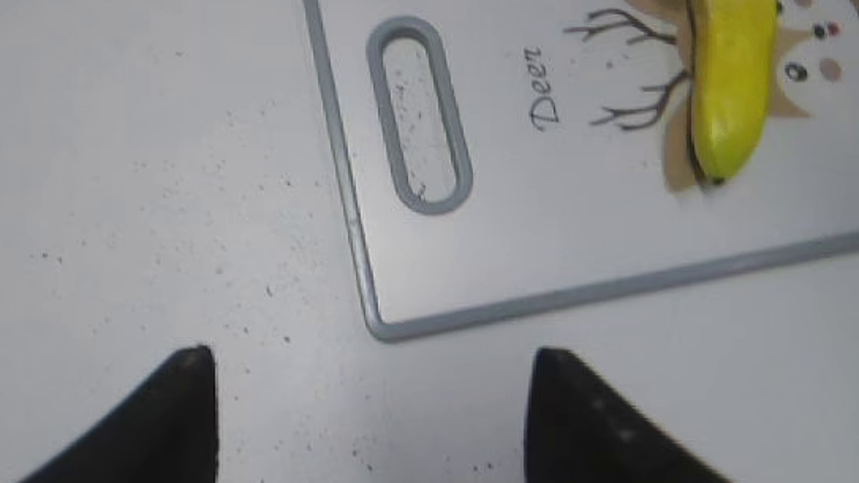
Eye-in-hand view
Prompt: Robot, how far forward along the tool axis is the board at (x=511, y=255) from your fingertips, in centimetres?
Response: 24.1 centimetres.

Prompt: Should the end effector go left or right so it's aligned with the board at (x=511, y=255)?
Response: Right.

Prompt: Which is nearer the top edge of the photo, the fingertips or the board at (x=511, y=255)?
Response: The board at (x=511, y=255).

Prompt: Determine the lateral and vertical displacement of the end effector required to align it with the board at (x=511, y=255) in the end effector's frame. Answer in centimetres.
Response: 7.1 centimetres to the right and 8.4 centimetres down.

